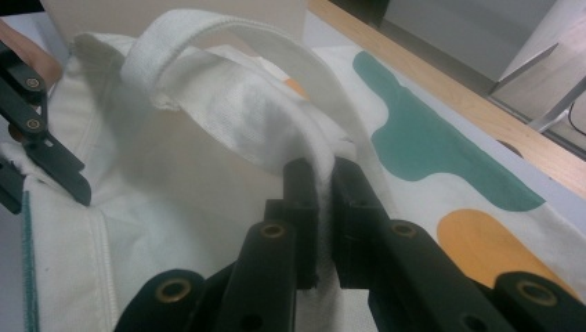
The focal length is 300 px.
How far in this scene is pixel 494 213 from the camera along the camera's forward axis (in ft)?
0.960

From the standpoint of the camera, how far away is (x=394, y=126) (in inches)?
14.28

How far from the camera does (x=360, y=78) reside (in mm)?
420

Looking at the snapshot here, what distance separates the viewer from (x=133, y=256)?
20.1 cm

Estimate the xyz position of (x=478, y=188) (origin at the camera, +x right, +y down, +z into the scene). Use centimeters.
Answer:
(19.5, 2.4, 31.3)

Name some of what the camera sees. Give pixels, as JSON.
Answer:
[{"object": "looping handle strap", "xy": [208, 26]}]

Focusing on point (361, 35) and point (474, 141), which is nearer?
point (474, 141)

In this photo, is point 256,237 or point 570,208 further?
point 570,208

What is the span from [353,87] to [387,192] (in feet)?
0.576

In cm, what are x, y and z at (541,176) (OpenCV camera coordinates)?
(27.7, 1.2, 33.2)

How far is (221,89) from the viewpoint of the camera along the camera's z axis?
5.10 inches

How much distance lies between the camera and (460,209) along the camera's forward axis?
292mm

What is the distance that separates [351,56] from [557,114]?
1.446 m

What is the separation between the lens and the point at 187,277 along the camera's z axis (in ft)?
0.197

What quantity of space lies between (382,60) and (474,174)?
0.248 metres

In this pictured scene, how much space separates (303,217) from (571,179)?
43.9cm

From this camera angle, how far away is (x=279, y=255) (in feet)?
0.205

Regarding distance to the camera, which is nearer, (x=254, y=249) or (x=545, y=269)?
(x=254, y=249)
